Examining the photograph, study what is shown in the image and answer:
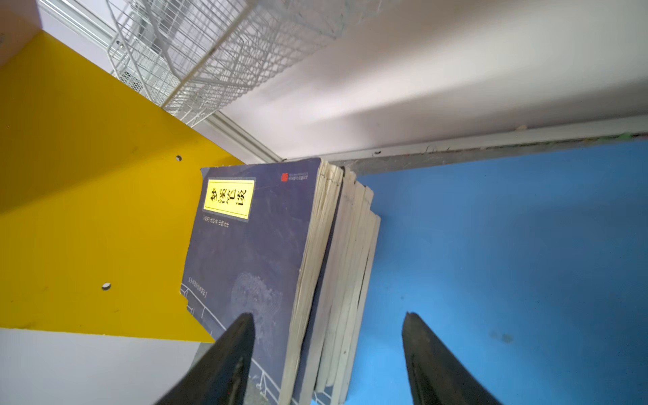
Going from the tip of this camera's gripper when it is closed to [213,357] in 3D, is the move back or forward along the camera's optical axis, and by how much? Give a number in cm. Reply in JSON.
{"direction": "back", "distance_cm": 2.2}

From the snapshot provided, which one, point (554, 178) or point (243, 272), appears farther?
point (243, 272)

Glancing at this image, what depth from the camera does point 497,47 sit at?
0.802 ft

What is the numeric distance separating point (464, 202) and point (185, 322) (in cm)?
29.4

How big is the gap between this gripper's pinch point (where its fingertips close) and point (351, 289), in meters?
0.075

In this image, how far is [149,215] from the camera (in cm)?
22.9

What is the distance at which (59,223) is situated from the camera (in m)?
0.187

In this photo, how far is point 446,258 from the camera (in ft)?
0.509

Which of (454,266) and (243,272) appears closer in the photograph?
(454,266)

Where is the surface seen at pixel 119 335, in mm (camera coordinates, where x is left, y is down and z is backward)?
(192, 121, -211)

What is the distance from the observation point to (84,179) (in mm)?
196

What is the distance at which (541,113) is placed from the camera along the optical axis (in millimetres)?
286

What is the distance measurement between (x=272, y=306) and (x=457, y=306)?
0.375ft

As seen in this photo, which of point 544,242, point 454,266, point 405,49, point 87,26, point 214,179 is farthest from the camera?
point 87,26

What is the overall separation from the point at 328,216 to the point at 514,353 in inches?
4.59

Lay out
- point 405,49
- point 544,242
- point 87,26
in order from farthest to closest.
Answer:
point 87,26
point 405,49
point 544,242

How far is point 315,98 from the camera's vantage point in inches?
16.54

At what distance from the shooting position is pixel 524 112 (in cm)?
29.4

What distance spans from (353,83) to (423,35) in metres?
0.118

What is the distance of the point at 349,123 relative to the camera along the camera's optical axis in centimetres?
44.4

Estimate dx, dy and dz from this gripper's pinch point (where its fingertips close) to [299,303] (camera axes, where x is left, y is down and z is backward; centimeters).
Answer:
(1.4, 0.6, -3.2)

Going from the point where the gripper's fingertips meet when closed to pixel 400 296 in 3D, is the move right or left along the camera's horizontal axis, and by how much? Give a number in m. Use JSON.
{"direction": "right", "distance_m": 0.054}

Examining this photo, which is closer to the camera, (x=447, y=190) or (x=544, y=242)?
(x=544, y=242)

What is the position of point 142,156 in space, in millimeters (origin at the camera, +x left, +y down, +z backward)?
(183, -36, -225)

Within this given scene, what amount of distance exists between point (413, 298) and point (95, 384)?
68.1cm

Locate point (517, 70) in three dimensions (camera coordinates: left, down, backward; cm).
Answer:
(-21.4, -13.2, -25.6)

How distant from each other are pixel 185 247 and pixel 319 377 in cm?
19.4
